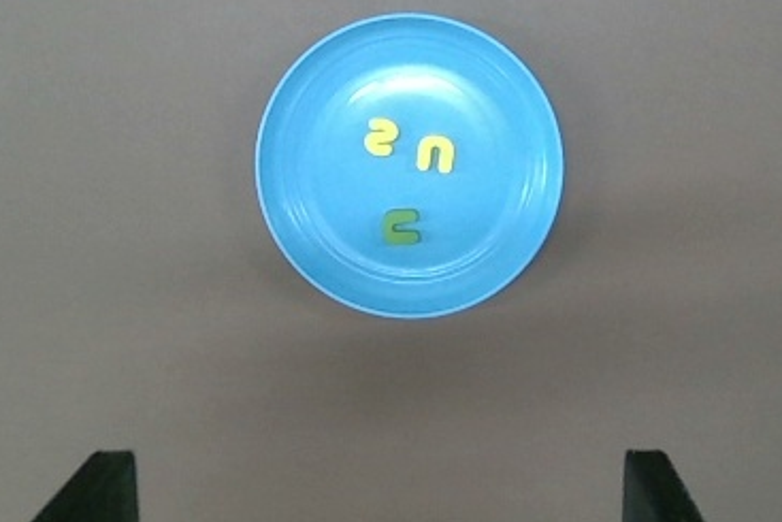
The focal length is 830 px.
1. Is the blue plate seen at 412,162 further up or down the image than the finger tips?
up
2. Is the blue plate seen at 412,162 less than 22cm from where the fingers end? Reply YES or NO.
NO
